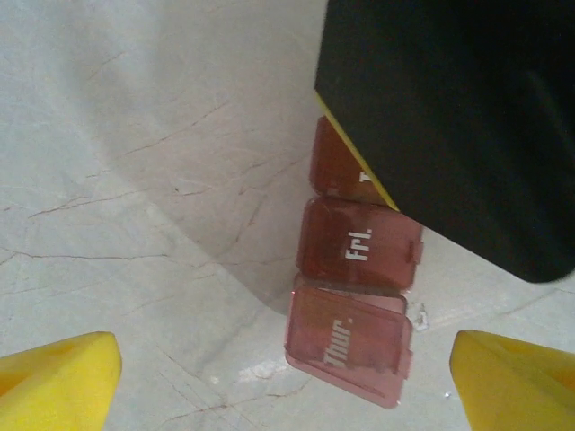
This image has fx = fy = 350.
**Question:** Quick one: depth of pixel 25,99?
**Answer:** Its depth is about 13 centimetres.

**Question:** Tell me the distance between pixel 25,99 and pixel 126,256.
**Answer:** ~7 centimetres

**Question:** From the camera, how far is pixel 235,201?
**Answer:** About 14 centimetres.

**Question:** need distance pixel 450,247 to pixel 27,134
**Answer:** ~17 centimetres

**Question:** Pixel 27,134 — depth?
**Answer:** That's 13 centimetres.

